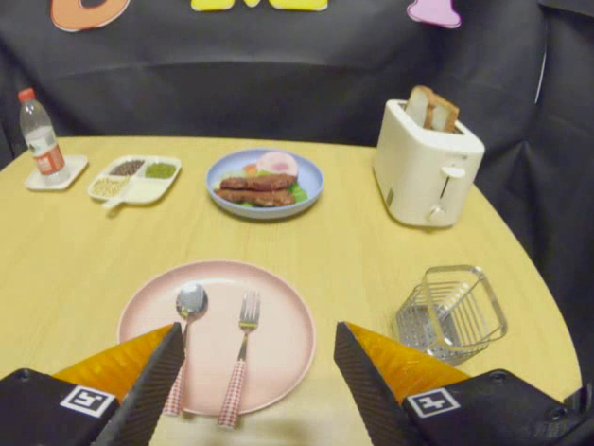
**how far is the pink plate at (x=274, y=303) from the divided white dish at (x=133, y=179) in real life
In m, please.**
0.366 m

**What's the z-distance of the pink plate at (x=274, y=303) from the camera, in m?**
0.335 m

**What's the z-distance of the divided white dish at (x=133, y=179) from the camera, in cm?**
49.0 cm

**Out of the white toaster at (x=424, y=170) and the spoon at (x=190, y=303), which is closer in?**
The spoon

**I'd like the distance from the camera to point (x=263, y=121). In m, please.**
0.745 m

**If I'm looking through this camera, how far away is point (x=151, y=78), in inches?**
25.0 in

